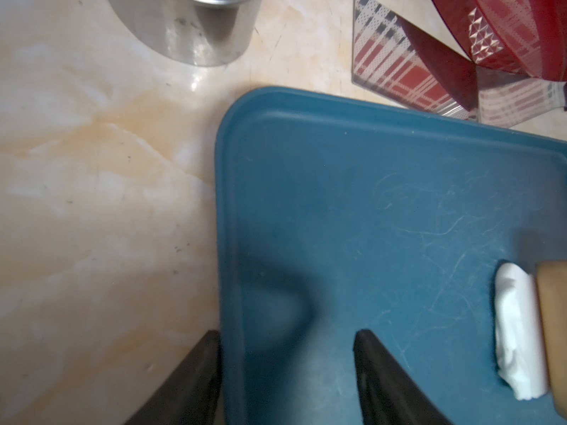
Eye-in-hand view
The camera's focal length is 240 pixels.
jaw alignment to the blue tray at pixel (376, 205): right by 52 mm / up by 28 mm
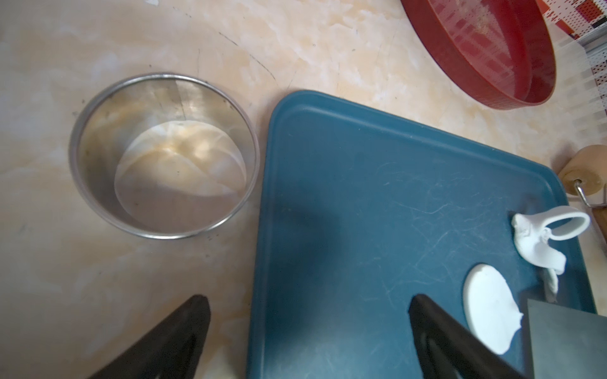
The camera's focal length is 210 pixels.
jaw alignment to the blue tray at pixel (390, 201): right by 65 mm / up by 4 mm
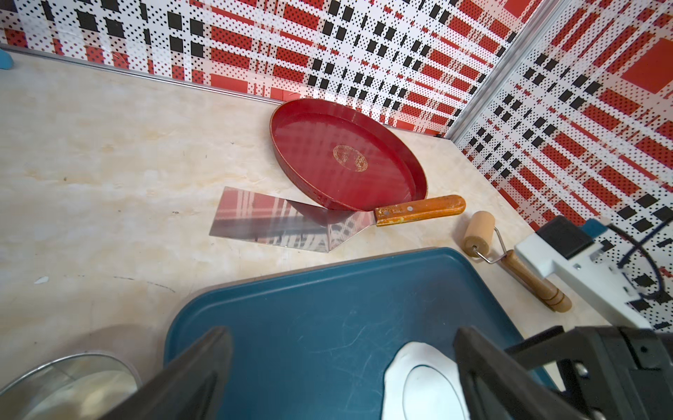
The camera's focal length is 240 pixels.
jaw alignment to the white dough at pixel (421, 381): right by 76 mm / down by 146 mm
